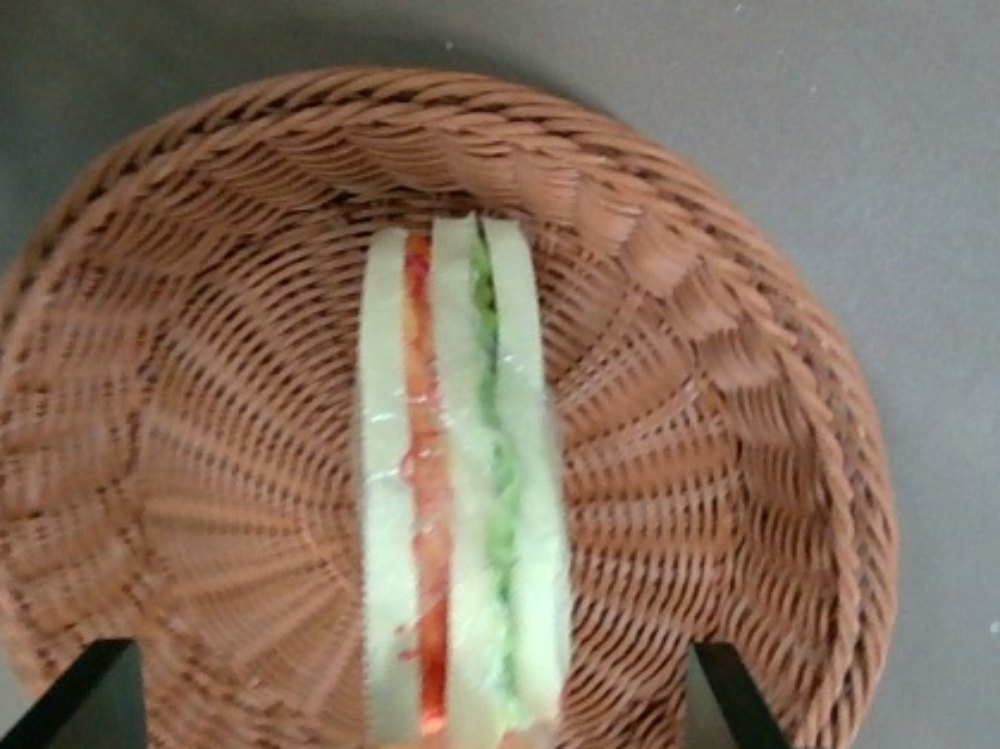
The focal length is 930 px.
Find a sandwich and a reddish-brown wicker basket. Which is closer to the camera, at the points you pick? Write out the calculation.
Sandwich: pixel (457, 492), depth ~ 22.7 cm
Reddish-brown wicker basket: pixel (82, 421), depth ~ 31.8 cm
Comparison: 22.7 < 31.8
Closer: sandwich
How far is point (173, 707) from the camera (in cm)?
33.9
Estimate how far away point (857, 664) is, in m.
0.266
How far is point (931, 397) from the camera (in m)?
0.294
